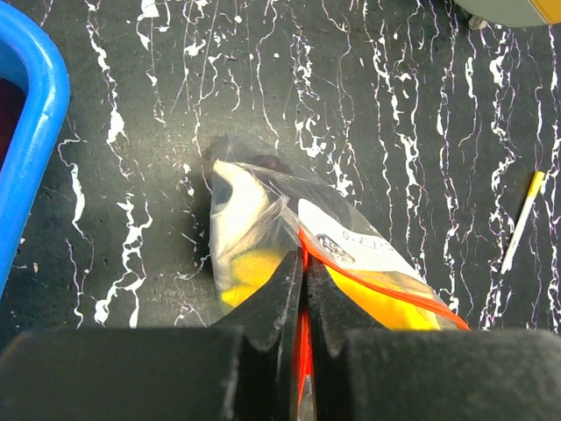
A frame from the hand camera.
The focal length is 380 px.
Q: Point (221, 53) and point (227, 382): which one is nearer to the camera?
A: point (227, 382)
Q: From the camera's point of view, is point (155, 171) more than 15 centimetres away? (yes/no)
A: yes
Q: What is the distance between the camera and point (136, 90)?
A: roughly 34.3 centimetres
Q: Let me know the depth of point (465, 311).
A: roughly 50.1 centimetres
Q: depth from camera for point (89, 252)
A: roughly 33.8 centimetres
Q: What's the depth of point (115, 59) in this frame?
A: roughly 33.6 centimetres
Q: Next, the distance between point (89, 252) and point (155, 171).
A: roughly 8.9 centimetres
